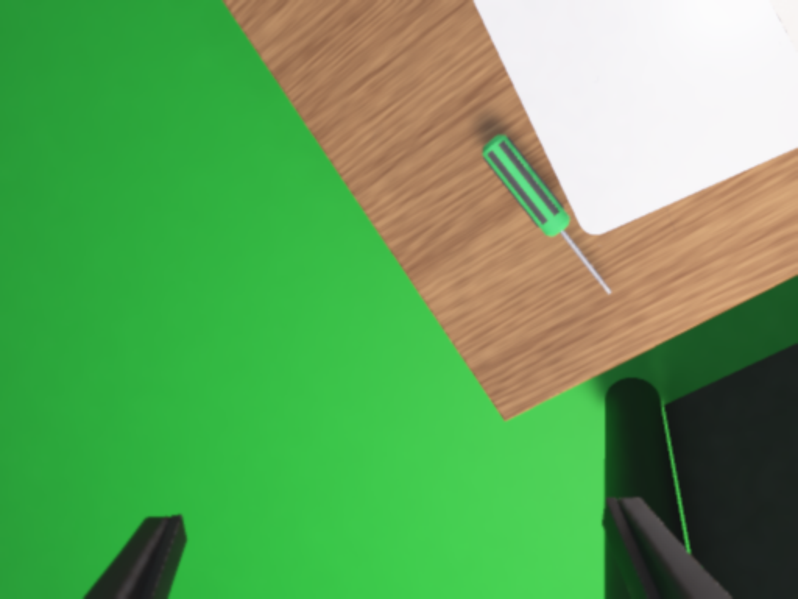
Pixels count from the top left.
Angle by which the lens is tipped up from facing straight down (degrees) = 23
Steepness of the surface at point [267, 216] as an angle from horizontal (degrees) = 0
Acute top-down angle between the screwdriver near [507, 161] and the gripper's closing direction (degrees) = 51
